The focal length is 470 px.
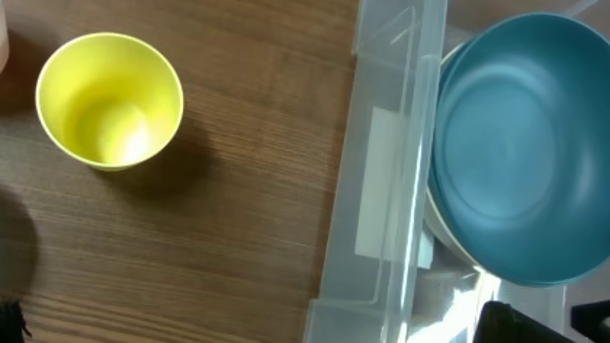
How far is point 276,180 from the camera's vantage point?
0.362 m

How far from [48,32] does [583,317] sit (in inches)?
16.36

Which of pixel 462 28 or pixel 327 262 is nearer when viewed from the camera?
pixel 327 262

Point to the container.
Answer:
(395, 186)

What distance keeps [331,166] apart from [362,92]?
6.3cm

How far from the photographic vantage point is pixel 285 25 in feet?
1.266

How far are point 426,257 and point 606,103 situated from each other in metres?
0.177

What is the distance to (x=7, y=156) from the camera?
290 mm

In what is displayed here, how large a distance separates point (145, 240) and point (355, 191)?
0.485ft

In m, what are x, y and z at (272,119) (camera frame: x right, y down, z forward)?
(-0.026, -0.040, 0.368)

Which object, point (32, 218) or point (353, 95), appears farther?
point (353, 95)

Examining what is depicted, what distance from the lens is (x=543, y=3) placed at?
0.368 m

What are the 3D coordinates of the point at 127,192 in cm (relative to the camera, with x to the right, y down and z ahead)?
(-12.4, 1.5, 31.7)

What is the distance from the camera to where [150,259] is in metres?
0.317

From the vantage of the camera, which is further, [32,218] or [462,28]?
[462,28]

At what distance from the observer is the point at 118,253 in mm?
309

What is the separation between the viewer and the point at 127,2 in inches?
13.29

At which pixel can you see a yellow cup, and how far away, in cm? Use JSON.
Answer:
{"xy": [111, 99], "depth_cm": 31.3}

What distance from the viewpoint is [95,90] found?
29.7 centimetres
